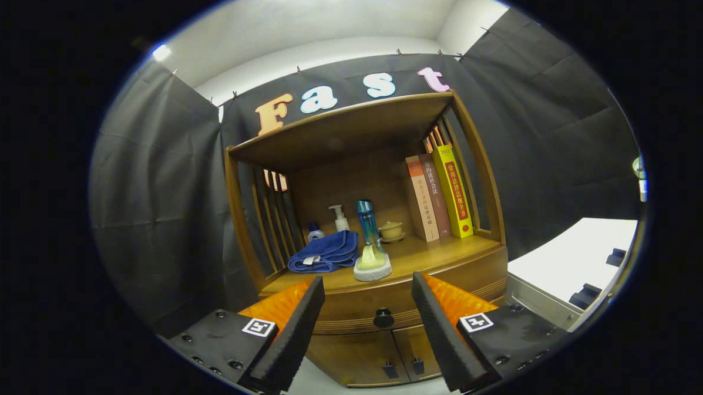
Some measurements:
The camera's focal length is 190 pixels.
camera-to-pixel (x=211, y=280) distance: 75.1 centimetres.
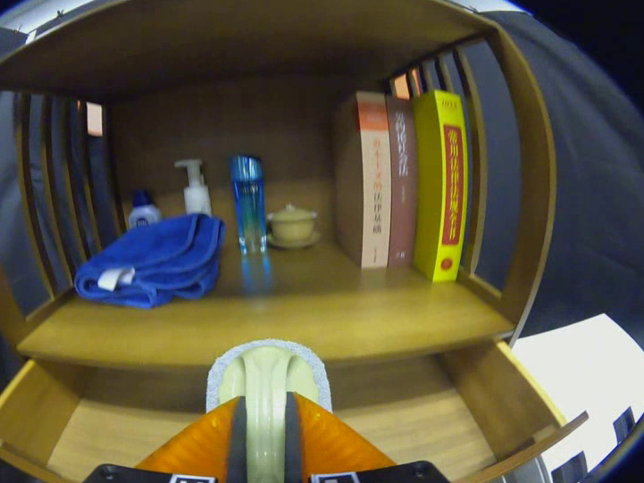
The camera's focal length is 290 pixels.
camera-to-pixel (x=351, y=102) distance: 38.8 centimetres.
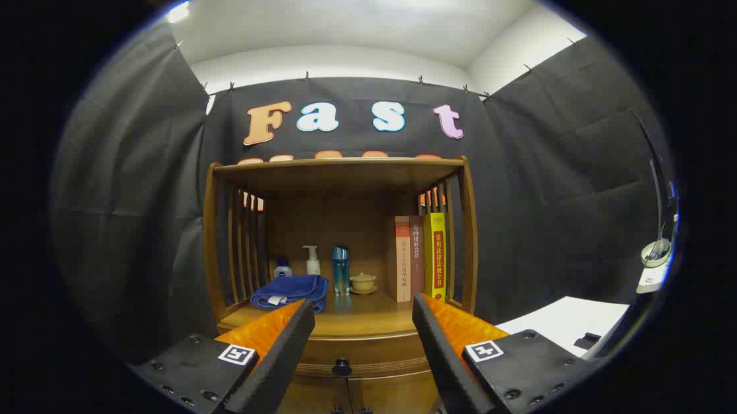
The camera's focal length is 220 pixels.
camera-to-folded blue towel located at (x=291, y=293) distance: 51.1 centimetres.
